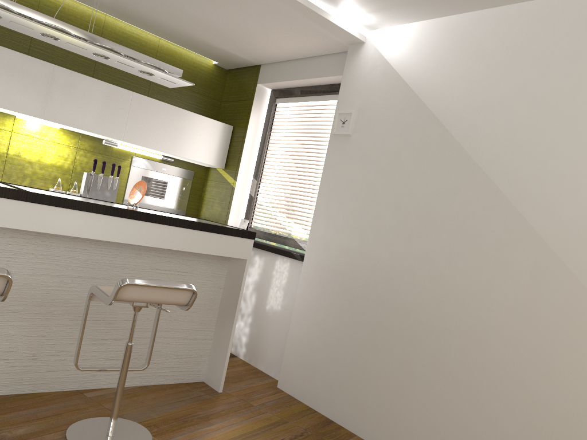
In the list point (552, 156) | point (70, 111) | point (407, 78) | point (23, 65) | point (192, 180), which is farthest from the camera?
point (192, 180)

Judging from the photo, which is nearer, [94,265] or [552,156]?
[552,156]

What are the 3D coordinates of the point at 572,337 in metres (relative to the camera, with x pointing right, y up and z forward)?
(1.34, -0.57, 2.44)

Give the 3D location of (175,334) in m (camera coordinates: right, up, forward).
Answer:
(-0.80, -0.78, 3.45)

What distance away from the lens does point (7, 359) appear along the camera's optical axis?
2.78 meters

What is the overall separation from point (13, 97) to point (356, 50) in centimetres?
257

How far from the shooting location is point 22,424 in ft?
8.24

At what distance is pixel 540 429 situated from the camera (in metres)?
2.48

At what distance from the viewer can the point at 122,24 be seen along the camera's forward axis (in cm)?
453

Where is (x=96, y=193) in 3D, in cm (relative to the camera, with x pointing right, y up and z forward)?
(-172, 23, 442)

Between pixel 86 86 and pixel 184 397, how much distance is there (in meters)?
2.54

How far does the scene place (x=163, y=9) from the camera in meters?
3.95

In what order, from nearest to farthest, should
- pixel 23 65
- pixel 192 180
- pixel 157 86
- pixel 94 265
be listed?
pixel 94 265 → pixel 23 65 → pixel 157 86 → pixel 192 180

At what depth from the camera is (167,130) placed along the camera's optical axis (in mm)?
4581

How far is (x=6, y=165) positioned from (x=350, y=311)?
2.96 metres

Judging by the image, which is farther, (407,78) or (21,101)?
(21,101)

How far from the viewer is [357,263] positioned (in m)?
3.48

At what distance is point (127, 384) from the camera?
327 cm

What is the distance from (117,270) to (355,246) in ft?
5.13

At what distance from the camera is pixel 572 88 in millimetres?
2619

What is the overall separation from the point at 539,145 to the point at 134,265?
8.03 ft

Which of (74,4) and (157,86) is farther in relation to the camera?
(157,86)

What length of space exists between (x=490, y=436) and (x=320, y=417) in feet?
3.83
